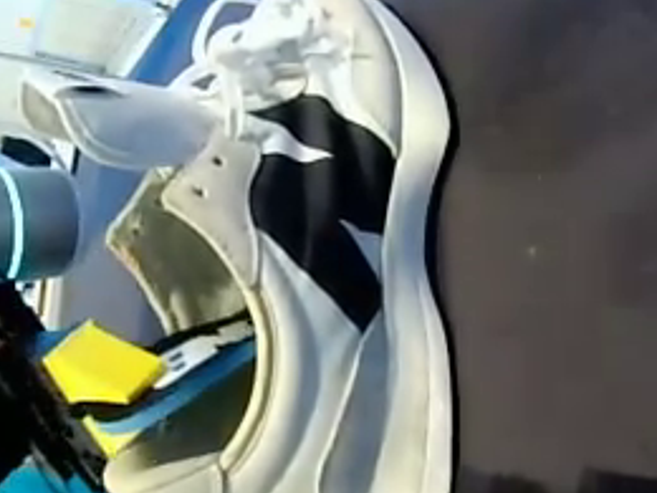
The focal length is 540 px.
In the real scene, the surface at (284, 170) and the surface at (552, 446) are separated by 13.6 centimeters, point to point.
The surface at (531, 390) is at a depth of 17.6 centimeters.
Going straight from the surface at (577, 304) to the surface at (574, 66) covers 9.0 centimeters.
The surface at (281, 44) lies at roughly 21.9 centimeters from the camera.
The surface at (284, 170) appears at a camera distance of 19.4 centimeters.
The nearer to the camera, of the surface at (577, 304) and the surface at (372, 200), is the surface at (577, 304).
